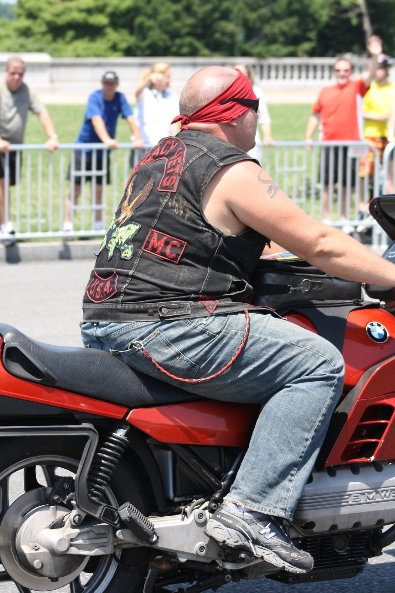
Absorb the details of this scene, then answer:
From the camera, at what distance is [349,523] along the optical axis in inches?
221

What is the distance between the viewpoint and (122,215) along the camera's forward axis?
545cm

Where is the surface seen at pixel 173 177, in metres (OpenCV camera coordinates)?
(-0.08, -0.40, 5.21)

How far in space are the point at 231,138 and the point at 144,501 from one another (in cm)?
130

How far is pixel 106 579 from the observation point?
5215mm

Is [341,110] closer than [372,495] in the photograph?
No

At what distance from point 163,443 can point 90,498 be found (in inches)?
16.6

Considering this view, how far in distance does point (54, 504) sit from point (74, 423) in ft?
0.89

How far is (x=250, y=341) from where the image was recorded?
512cm

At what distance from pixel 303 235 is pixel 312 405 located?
568mm

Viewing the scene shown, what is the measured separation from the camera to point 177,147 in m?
5.36

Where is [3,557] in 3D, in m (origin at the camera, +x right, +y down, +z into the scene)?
(-0.61, 0.82, 4.89)

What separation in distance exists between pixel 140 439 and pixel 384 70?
17745 millimetres

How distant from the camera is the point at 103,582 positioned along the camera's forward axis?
17.1ft

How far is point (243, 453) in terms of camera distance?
5.46 metres

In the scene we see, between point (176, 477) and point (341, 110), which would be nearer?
point (176, 477)

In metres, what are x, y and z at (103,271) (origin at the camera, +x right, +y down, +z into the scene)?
(-0.32, -0.08, 5.37)

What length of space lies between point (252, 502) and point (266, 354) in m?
0.50

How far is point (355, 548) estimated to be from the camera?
5.87 metres

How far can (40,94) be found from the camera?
70.9m

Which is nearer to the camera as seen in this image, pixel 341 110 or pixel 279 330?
pixel 279 330
